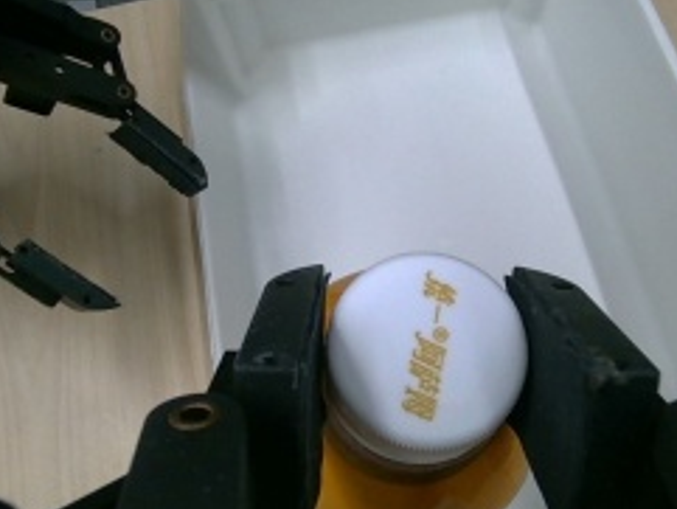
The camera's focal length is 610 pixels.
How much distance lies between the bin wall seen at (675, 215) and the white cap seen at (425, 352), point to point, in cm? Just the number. 22.0
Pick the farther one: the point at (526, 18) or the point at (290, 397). point at (526, 18)
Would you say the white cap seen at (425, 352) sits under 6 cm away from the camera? No
